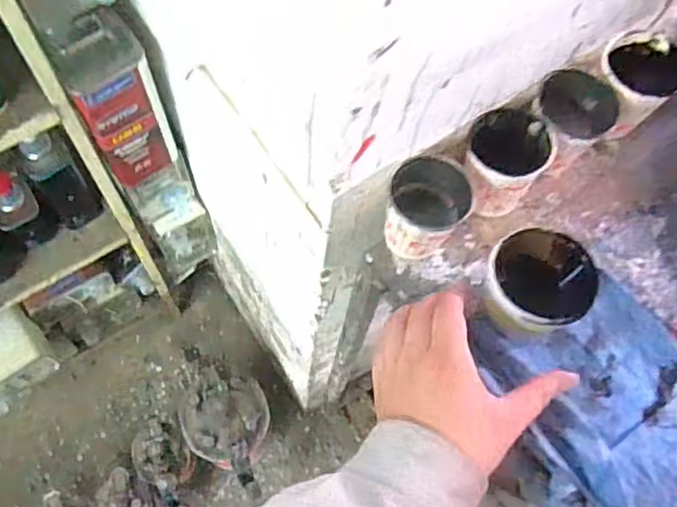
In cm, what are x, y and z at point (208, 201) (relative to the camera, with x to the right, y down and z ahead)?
(-22.1, -8.7, 103.3)

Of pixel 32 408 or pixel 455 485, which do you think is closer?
pixel 455 485

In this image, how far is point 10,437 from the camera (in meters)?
1.178

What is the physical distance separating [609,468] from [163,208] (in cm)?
75.9

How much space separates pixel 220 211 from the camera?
3.341ft

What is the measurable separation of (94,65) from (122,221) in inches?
12.82

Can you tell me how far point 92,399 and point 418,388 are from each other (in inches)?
40.36

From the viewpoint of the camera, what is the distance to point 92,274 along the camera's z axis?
109.2cm

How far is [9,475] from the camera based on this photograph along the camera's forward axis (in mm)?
1171

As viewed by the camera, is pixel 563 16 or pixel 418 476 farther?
pixel 563 16

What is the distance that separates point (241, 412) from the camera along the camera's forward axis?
1.122 metres

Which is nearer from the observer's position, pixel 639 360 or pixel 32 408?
pixel 639 360

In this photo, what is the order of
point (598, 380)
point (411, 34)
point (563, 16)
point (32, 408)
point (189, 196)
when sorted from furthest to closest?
point (32, 408)
point (189, 196)
point (598, 380)
point (563, 16)
point (411, 34)

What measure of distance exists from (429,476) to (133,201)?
71.5cm

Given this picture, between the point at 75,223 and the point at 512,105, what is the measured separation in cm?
69.4

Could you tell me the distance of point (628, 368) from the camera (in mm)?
537

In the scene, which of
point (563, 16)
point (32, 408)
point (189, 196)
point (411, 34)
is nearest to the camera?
point (411, 34)

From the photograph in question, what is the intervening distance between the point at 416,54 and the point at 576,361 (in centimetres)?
28.9

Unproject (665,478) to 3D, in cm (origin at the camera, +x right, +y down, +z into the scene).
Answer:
(24.4, 17.0, 50.0)

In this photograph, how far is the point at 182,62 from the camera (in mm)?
675

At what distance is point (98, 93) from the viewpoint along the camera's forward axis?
0.696 meters

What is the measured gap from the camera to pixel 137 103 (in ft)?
2.469

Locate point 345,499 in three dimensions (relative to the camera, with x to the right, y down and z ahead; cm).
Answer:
(0.3, 15.1, 38.4)
